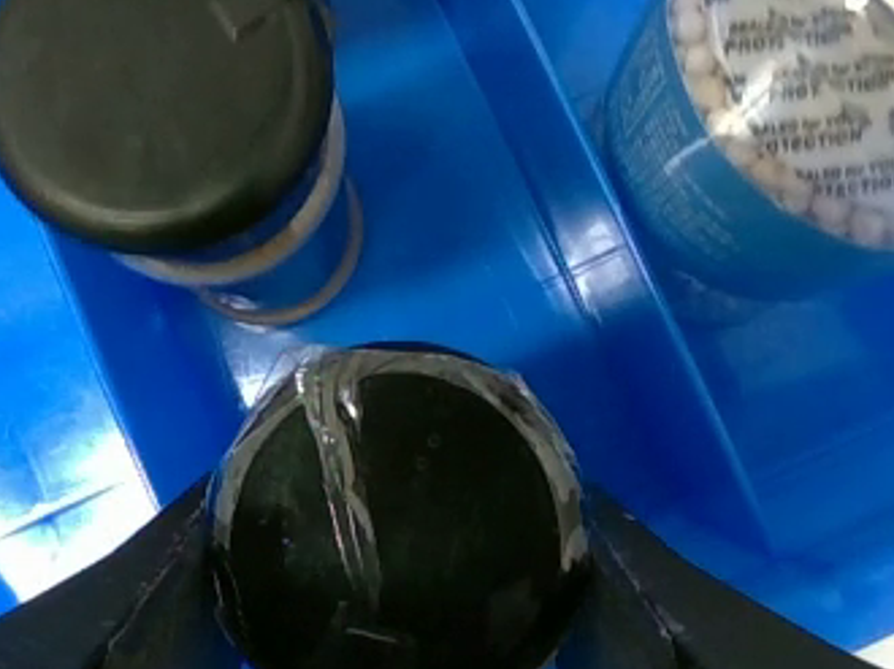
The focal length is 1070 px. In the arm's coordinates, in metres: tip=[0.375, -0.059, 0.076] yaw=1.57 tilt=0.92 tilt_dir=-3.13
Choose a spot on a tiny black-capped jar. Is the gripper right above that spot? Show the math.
Tiny black-capped jar: at (396, 529)
Spot straight below the gripper: (397, 497)
Error right in the picture ≈ 0.001 m
Error up in the picture ≈ -0.001 m
Picture right, in the arm's axes = (cos(yaw), sin(yaw)) = (cos(1.57), sin(1.57)) = (0.001, 1.000)
Picture up, in the arm's axes = (-sin(yaw), cos(yaw)) = (-1.000, 0.001)
Move = error right × picture right + error up × picture up = 0.001 × (0.001, 1.000) + (-0.001) × (-1.000, 0.001) = (0.001, 0.001) m
New position = tip + move = (0.375, -0.059) + (0.001, 0.001) = (0.376, -0.058) m
Length of the move = √(0.001² + 0.001²) = 0.001 m
Lined up (within 0.02 m)? 0.001 < 0.02, so yes
